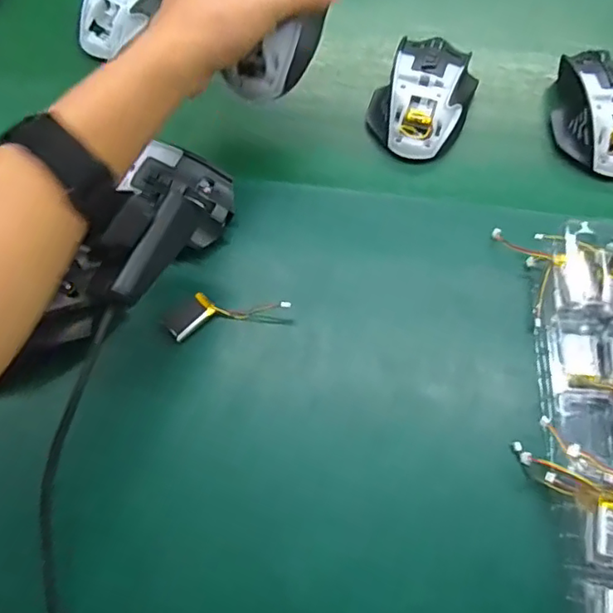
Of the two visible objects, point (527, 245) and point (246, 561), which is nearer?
point (246, 561)

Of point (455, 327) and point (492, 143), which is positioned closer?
point (455, 327)

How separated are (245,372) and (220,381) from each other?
0.017 metres

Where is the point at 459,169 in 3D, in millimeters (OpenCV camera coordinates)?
(123, -111, 443)

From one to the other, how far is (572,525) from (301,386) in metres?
0.174

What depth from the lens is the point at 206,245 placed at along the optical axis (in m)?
0.397

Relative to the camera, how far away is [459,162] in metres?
0.445

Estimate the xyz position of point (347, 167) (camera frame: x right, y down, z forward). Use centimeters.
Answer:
(3.4, -11.3, 44.9)

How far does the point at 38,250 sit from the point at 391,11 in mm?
403

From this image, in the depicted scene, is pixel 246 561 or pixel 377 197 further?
pixel 377 197

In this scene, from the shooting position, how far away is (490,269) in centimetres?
39.4

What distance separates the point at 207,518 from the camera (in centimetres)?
35.2

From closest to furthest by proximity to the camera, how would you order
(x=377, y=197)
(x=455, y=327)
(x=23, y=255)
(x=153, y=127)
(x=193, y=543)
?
1. (x=23, y=255)
2. (x=153, y=127)
3. (x=193, y=543)
4. (x=455, y=327)
5. (x=377, y=197)

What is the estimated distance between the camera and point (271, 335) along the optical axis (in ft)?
1.262

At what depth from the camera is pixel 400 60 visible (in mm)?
426

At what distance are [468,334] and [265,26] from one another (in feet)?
0.775

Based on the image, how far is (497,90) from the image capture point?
0.456 metres

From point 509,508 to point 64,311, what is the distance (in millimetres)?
290

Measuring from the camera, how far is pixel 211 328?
1.263 ft

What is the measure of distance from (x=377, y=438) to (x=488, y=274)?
14.0 centimetres

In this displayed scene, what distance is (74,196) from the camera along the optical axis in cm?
28.2

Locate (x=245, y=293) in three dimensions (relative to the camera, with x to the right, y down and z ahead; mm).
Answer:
(-41, -11, 394)

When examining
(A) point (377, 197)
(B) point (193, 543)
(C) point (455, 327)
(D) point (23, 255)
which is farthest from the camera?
(A) point (377, 197)
